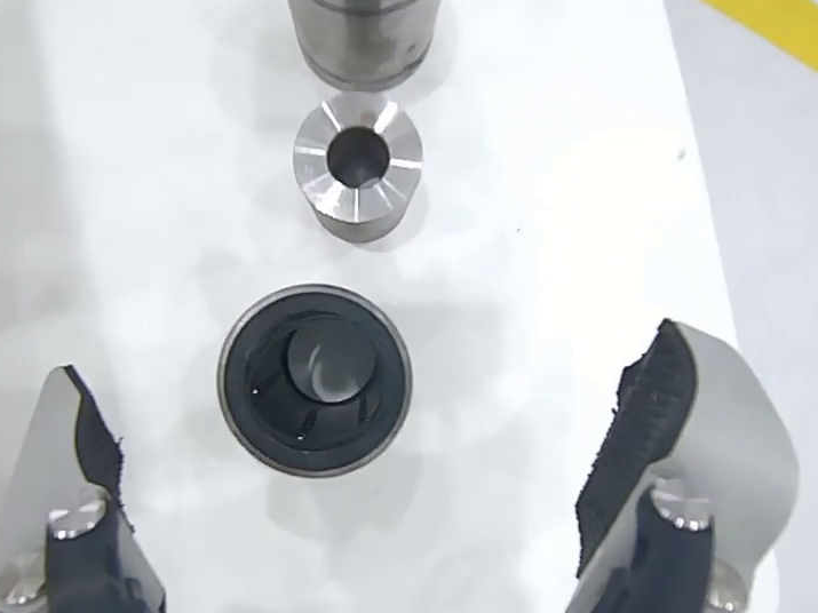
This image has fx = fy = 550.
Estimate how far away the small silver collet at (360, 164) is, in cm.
16.1
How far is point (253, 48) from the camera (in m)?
0.204
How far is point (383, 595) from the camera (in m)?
0.213
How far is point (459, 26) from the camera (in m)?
0.203
